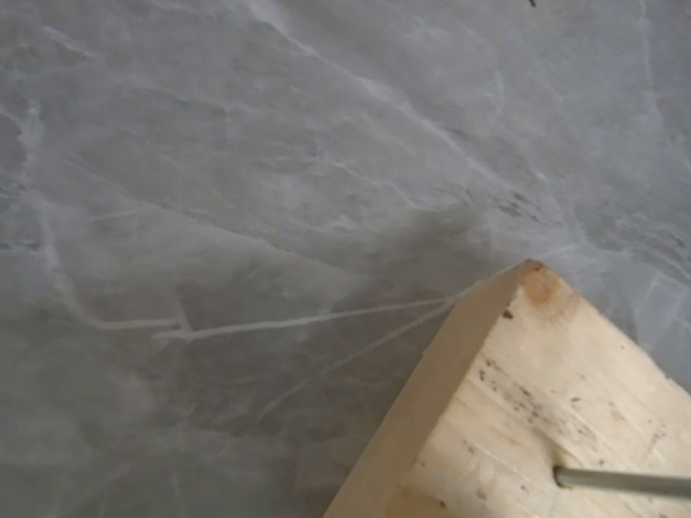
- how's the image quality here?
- Soft focus, dim and a bit grainy
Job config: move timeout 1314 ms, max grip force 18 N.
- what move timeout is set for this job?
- The move timeout is set to 1314 ms.
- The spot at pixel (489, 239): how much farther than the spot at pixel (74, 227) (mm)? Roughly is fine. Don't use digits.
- Thirty-two millimetres.
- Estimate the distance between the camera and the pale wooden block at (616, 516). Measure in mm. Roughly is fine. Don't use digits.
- One hundred ten millimetres.
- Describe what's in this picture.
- A pale wooden block with a thin metal rod against it sits at the lower right, on a grey marble-patterned surface with white veins.
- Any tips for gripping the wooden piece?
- Grip it across two flat opposite sides and keep clear of the thin metal rod.
